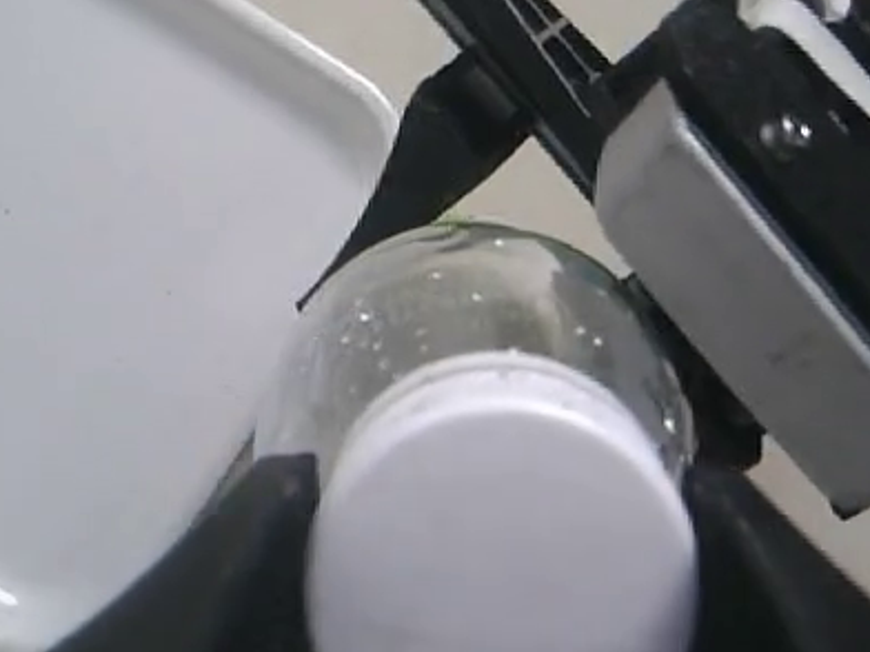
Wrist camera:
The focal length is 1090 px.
**Which way should the tray at <14, 216> slide to get closer to the centre of the photo, left or right?**
Right

**If the camera pans left, does the tray at <14, 216> leave the frame earlier or later than whatever is at the centre right now?**
Later

